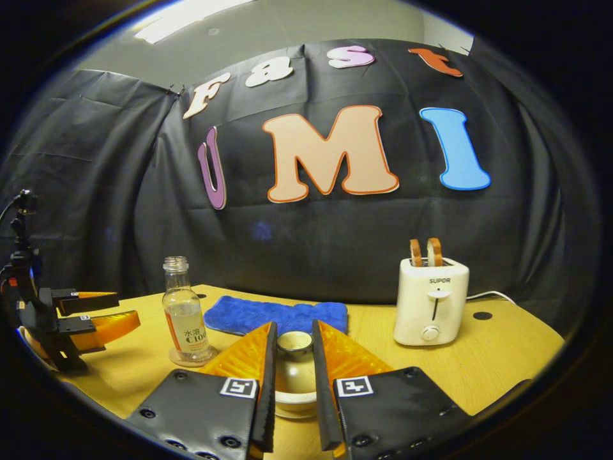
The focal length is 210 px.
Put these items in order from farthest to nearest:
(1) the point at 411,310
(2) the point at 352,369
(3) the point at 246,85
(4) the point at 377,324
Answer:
(3) the point at 246,85
(4) the point at 377,324
(1) the point at 411,310
(2) the point at 352,369

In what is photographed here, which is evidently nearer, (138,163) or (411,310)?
(411,310)

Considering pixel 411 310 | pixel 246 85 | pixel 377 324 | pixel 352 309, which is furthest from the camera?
pixel 246 85

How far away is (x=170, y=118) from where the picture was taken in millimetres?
964

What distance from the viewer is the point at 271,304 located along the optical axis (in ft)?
1.723

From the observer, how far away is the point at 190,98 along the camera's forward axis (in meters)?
0.950

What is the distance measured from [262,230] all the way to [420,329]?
562 millimetres

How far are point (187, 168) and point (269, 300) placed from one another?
0.789 m

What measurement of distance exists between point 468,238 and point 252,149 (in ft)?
2.538

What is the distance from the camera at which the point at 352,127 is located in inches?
21.62

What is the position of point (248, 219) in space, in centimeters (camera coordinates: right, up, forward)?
(-20.0, 4.2, 68.7)

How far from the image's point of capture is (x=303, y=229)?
0.619 meters

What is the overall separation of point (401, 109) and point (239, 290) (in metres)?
0.937

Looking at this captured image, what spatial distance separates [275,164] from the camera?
63.8cm

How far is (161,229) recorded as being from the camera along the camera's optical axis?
88.6 centimetres

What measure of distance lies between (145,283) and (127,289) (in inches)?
5.30

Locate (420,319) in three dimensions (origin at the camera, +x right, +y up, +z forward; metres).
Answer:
(0.204, -0.177, 0.287)

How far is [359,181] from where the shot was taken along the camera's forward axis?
54.8 centimetres

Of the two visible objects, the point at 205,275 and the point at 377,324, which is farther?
the point at 205,275

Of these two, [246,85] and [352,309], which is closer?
[352,309]

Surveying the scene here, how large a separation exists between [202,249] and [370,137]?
0.796 m

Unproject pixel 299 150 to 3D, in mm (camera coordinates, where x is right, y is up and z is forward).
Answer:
(-19, 287, 606)

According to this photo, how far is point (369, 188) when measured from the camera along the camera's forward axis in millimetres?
540
